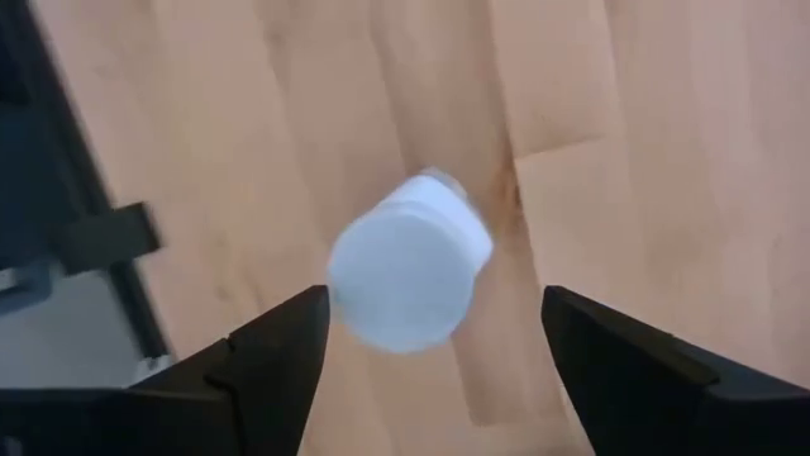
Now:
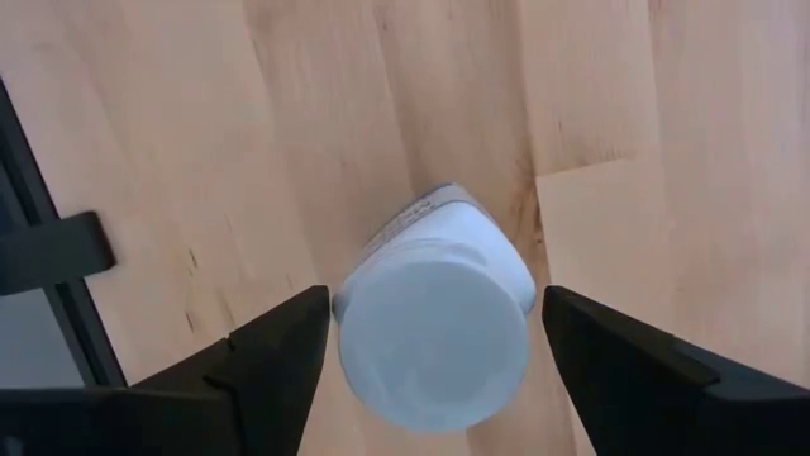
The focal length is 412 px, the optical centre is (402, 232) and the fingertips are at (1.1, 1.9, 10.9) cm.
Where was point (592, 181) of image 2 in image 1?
[566, 162]
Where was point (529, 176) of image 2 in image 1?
[508, 159]
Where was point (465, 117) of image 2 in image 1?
[448, 109]
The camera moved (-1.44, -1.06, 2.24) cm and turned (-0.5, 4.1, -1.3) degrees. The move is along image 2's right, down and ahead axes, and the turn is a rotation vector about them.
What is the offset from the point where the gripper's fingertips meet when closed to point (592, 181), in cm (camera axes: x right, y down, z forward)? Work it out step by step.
Same point in image 1: (566, 162)
Lens distortion: small
With the camera's turn undone = (566, 162) rotated by (0.5, -4.1, 1.3) degrees = (534, 163)
Disparity in x = 534 - 592 = -58 px
Pixels from centre = 534 - 402 = 132 px
Depth = (focal length · move right - pixels from centre · move ahead) / disparity = (412 · (-1.44) - 132 · 2.24) / (-58) = (-593.28 - 295.68) / (-58) = -888.96 / (-58) = 15.3 cm
Right of the camera = (x - centre x) · depth / focal length = (592 - 402) · 15.3 / 412 = 7.1 cm
Down from the camera = (y - centre y) · depth / focal length = (181 - 232) · 15.3 / 412 = -1.9 cm
From the fingertips = (right, down, depth) - fingertips = (7.1, -1.9, 15.3) - (1.1, 1.9, 10.9) = (6.0, -3.8, 4.4) cm
Is that point where the fingertips would close? no
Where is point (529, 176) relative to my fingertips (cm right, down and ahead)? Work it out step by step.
Same point in image 1: (508, 159)
Lens distortion: small
With the camera's turn undone = (508, 159) rotated by (0.5, -4.1, 1.3) degrees = (479, 159)
Disparity in x = 479 - 529 = -50 px
Pixels from centre = 479 - 402 = 77 px
Depth = (focal length · move right - pixels from centre · move ahead) / disparity = (412 · (-1.44) - 77 · 2.24) / (-50) = (-593.28 - 172.48) / (-50) = -765.76 / (-50) = 15.3 cm
Right of the camera = (x - centre x) · depth / focal length = (529 - 402) · 15.3 / 412 = 4.7 cm
Down from the camera = (y - centre y) · depth / focal length = (176 - 232) · 15.3 / 412 = -2.1 cm
From the fingertips = (right, down, depth) - fingertips = (4.7, -2.1, 15.3) - (1.1, 1.9, 10.9) = (3.6, -4.0, 4.4) cm
Is that point where the fingertips would close? no
